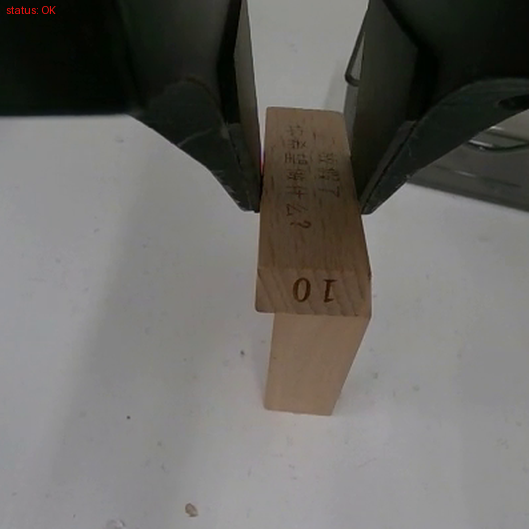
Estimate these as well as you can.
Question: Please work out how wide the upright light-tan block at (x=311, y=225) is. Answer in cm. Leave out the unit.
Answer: 2.5

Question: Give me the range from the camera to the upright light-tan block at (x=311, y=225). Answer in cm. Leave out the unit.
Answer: 12.6

